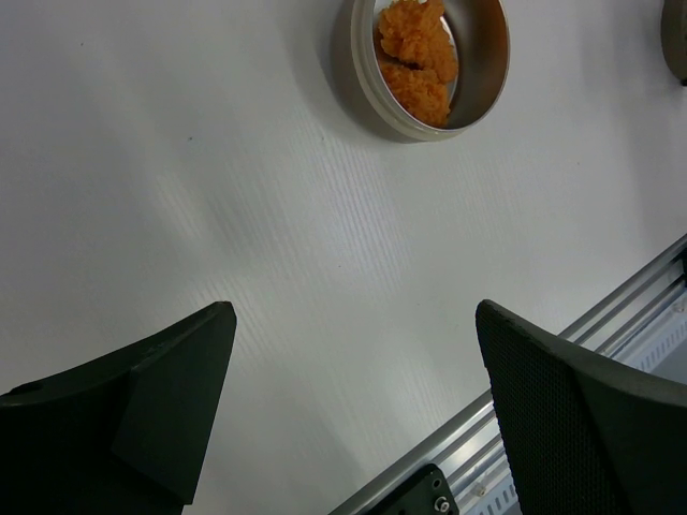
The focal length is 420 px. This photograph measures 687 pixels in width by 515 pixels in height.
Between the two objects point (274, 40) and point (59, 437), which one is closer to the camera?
point (59, 437)

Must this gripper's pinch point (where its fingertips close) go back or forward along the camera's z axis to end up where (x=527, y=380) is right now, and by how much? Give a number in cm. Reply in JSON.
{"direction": "back", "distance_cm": 4.5}

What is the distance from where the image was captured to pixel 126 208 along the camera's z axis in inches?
9.49

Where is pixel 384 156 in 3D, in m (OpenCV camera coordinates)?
(0.027, -0.076, 0.311)

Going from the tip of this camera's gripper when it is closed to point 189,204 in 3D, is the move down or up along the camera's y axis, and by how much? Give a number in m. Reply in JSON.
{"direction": "up", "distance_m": 0.052}

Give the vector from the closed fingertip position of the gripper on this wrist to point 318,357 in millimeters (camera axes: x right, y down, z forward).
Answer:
(-24, 55, 161)

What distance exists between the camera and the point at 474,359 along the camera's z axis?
0.383 meters

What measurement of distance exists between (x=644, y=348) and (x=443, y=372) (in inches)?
12.06

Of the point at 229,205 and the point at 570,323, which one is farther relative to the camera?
the point at 570,323

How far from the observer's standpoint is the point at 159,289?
10.04 inches

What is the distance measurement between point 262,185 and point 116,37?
0.369 feet

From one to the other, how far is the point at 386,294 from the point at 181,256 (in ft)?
0.504

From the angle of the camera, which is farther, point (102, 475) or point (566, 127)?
point (566, 127)

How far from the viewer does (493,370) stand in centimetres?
13.1

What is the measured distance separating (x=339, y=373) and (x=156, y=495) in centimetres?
23.3

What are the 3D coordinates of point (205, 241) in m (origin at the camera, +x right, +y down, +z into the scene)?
(-0.090, -0.010, 0.263)

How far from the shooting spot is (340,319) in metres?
0.314

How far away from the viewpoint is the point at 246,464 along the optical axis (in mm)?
297

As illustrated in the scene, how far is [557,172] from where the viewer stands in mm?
396

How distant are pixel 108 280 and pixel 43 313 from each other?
3.7cm

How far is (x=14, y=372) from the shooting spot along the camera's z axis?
22.8 centimetres

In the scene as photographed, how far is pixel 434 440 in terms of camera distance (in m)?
0.374

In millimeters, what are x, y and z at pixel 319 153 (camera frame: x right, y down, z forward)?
(-20, -72, 288)

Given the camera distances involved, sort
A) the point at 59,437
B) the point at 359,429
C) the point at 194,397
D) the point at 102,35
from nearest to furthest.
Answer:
the point at 59,437, the point at 194,397, the point at 102,35, the point at 359,429

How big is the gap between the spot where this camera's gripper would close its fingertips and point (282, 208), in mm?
150

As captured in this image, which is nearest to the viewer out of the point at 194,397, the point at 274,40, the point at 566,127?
the point at 194,397

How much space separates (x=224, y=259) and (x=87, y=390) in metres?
0.202
